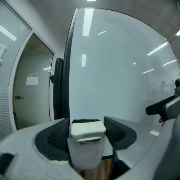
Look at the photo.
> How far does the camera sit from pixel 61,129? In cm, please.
6.2 cm.
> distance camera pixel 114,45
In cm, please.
16.0 cm.
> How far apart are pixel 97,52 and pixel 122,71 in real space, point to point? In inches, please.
3.6 in.
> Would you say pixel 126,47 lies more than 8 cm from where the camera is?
Yes.
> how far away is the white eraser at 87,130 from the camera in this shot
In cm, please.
6.6 cm.
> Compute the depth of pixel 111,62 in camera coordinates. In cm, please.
15.3 cm.
